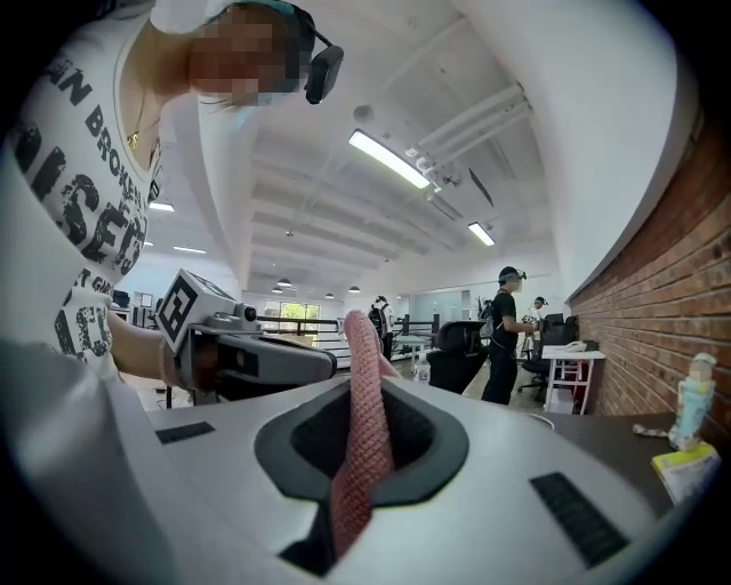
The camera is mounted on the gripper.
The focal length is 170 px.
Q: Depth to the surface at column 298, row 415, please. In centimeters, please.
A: The surface at column 298, row 415 sits about 5.5 centimeters away.
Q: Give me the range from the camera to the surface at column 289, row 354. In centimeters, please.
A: The depth is 11.6 centimeters.
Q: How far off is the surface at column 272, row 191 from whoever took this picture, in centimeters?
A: The camera is 300.8 centimeters from the surface at column 272, row 191.
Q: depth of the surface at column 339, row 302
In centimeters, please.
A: Its depth is about 590.0 centimeters.
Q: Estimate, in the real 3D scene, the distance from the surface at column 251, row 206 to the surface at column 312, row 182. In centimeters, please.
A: 185.9 centimeters or so.
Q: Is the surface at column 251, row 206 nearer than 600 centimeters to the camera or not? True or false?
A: True
